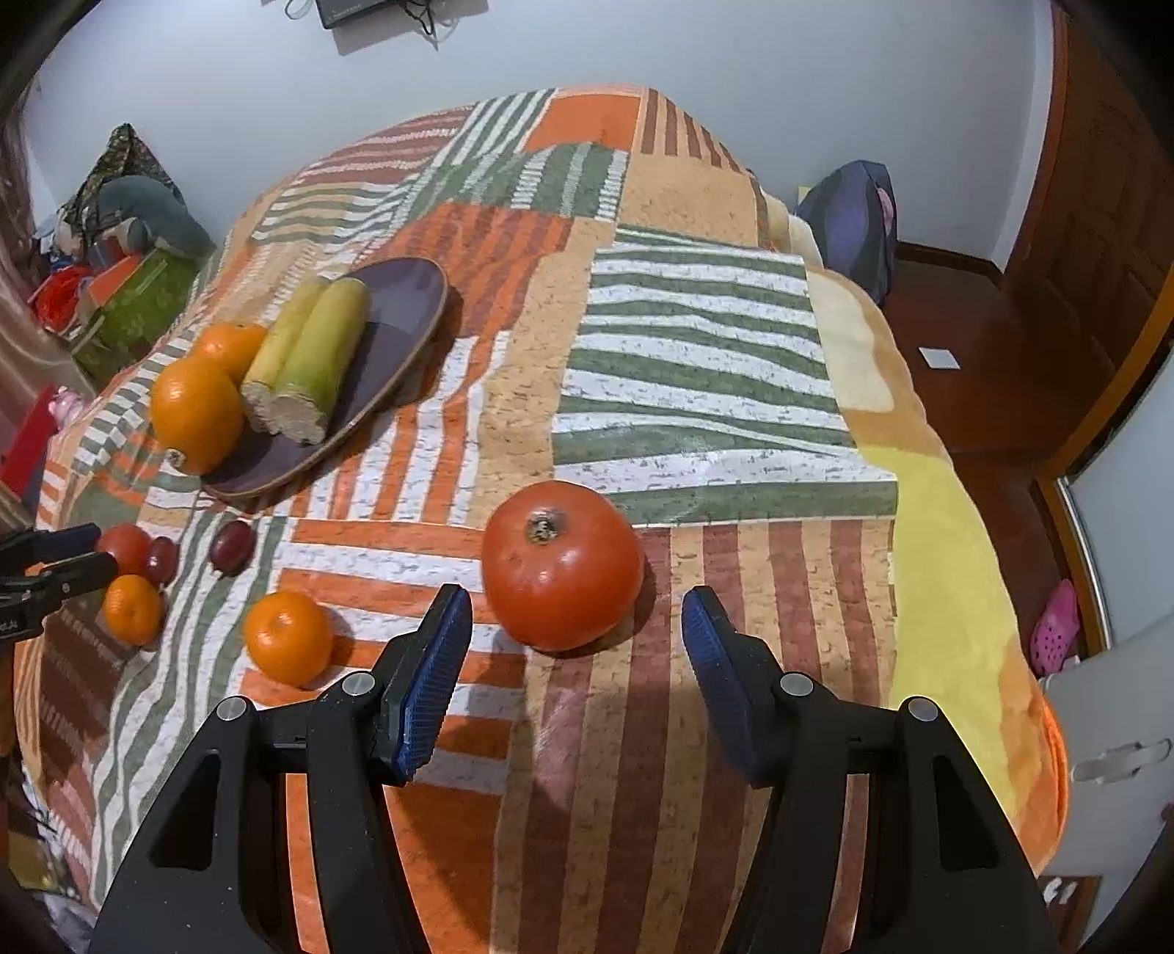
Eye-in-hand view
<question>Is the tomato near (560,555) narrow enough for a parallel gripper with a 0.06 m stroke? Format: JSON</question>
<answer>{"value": true}</answer>
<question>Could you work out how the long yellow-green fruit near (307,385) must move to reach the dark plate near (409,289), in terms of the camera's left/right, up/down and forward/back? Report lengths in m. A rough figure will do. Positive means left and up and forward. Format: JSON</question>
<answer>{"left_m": -0.03, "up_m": 0.07, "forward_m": 0.06}</answer>
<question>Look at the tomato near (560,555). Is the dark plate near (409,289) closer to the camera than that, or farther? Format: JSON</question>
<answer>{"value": "farther"}</answer>
